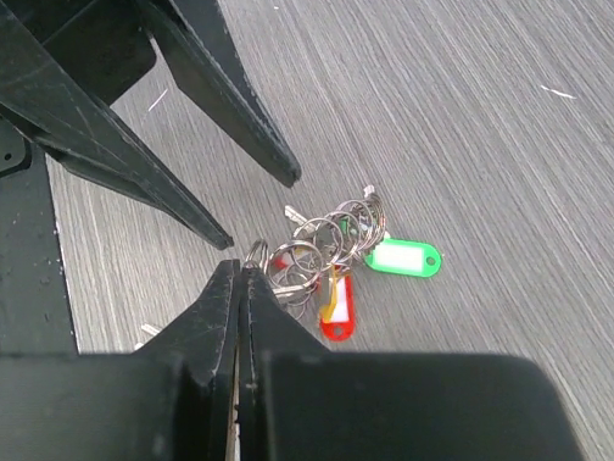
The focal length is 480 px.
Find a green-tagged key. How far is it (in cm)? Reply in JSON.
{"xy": [407, 257], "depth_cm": 29.9}
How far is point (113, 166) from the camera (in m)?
0.150
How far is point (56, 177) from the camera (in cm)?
37.0
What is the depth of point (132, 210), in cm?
35.0
